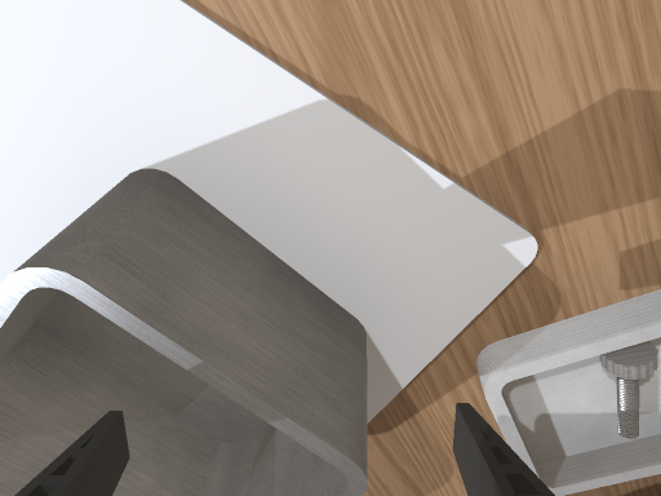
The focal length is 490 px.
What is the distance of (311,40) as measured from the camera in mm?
152

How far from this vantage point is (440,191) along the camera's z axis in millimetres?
171

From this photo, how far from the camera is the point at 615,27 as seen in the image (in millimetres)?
145

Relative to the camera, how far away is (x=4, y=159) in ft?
0.576

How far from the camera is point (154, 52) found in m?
0.154

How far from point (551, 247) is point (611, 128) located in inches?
1.79

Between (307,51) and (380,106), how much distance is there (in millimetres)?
29

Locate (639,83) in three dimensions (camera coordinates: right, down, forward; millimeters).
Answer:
(96, -51, 152)

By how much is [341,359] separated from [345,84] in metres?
0.093

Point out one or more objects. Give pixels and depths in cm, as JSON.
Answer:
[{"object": "bin", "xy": [200, 323], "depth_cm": 13.5}, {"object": "bolt", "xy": [628, 371], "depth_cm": 18.1}, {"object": "tray", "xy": [576, 397], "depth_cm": 21.3}]

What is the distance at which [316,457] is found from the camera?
0.174 metres

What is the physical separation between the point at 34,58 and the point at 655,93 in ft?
0.648

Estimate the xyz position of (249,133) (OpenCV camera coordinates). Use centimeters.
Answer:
(-2.7, -3.8, 16.5)

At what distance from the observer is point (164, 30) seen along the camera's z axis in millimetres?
151

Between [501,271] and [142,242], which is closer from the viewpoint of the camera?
[142,242]

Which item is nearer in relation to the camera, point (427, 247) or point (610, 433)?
point (427, 247)

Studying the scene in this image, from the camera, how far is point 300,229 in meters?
0.182

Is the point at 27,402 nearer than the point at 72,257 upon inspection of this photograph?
No
